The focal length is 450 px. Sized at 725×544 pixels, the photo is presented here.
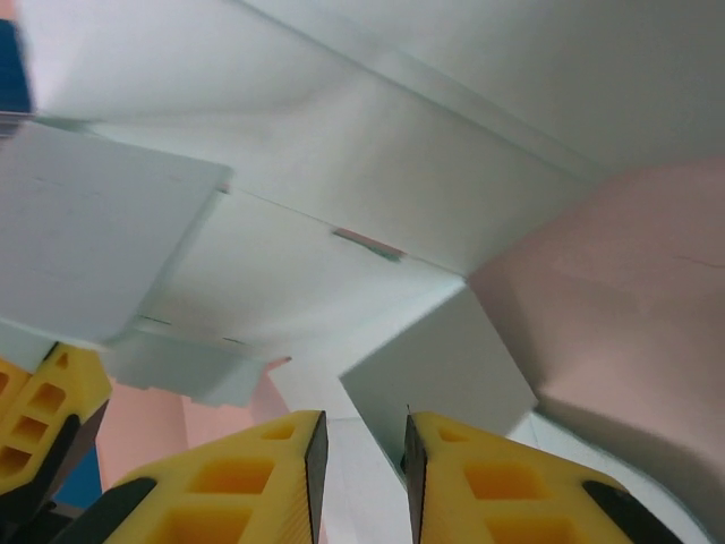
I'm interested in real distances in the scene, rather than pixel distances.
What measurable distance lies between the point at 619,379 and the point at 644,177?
46 millimetres

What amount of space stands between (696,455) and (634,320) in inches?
1.13

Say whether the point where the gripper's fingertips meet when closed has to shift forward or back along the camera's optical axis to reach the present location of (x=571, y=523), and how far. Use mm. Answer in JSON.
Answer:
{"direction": "back", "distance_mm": 39}

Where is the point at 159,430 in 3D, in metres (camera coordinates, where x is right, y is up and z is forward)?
(-0.333, -0.261, 0.731)

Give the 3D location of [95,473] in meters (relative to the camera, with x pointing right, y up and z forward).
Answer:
(-0.409, -0.311, 0.681)

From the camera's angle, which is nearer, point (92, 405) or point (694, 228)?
point (694, 228)

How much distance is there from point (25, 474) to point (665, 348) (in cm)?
20.7

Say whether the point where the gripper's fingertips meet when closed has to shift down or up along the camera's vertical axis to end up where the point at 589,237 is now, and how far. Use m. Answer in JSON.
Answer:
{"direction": "up", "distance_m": 0.042}

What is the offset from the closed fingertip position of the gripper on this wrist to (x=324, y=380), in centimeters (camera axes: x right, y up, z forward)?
(-2.0, -2.3, 14.0)

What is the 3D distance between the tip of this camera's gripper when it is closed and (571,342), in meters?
0.057

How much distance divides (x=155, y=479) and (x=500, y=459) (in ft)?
0.169

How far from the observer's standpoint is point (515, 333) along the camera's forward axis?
0.415 ft

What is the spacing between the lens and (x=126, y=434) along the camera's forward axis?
2.322 feet

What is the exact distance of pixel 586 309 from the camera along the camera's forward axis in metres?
0.107

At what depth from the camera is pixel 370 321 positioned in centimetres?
18.5

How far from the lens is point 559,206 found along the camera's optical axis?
110 millimetres

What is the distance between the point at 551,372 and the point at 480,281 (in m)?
0.033

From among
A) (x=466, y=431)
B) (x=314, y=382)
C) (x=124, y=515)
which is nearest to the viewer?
(x=124, y=515)

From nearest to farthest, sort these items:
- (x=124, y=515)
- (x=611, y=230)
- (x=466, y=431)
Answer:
(x=124, y=515), (x=466, y=431), (x=611, y=230)

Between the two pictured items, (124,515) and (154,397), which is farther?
(154,397)

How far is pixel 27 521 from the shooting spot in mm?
161

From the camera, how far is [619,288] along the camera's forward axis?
3.93 inches

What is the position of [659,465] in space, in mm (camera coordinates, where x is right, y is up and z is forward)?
(64, -41, 94)

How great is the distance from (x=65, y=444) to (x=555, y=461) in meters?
0.179

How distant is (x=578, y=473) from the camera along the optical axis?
0.065 m

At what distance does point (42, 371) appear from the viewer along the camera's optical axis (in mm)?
172

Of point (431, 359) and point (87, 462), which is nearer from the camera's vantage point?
point (431, 359)
